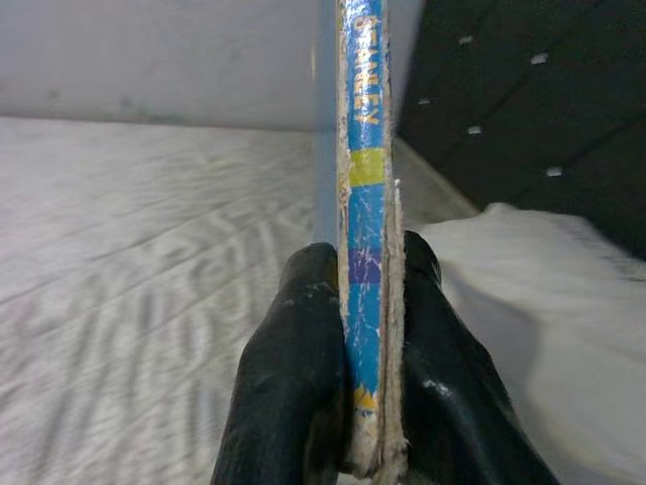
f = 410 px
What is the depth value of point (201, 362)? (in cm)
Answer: 51.9 cm
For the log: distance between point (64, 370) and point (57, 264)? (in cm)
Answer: 22.2 cm
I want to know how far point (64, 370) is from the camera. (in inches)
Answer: 19.0 in
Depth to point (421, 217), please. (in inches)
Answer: 35.7 in
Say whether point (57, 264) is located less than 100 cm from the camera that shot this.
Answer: yes
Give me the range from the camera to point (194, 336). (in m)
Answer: 0.551 m
